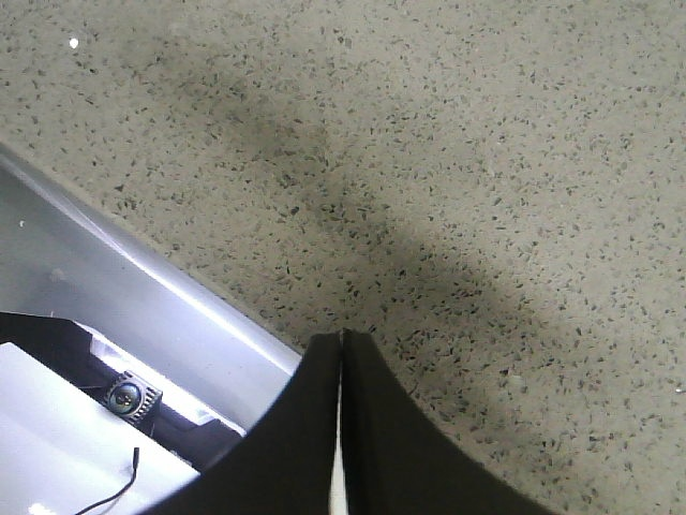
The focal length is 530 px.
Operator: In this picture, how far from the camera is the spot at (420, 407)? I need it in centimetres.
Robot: Approx. 18.7cm.
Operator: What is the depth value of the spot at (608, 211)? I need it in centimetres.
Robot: Approx. 21.6cm.
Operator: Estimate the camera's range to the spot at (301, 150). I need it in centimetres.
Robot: Approx. 21.2cm.
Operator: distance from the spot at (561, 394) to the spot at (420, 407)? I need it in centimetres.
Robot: Approx. 5.2cm.
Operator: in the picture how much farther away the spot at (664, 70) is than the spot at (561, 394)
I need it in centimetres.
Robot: Approx. 4.8cm.
